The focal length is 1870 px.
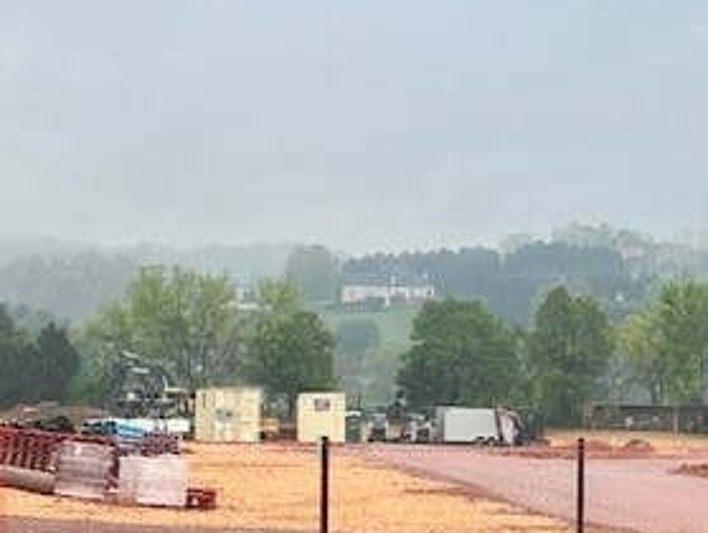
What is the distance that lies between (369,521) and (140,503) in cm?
585

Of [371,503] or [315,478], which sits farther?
[315,478]

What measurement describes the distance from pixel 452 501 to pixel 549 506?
2.40m

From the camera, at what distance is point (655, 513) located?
43866 millimetres

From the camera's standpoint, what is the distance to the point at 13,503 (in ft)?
130

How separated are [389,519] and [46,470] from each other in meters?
10.2

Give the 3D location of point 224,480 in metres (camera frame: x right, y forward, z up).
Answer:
(-3.82, 55.85, -6.36)

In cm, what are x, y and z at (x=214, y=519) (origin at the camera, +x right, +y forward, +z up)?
(-280, 3797, -509)

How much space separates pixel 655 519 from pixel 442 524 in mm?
6244

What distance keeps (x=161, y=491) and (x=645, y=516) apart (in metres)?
11.0

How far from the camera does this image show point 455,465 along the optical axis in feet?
237

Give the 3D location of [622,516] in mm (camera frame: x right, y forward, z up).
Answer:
(6175, 42713, -5749)

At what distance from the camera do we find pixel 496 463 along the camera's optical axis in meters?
76.5

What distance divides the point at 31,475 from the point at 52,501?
83.1 inches

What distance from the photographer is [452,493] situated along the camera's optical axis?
4998 cm

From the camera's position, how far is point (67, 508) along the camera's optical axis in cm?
3914

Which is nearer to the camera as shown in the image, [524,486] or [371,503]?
[371,503]

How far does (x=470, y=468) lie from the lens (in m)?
70.0

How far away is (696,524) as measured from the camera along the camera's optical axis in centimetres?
4046
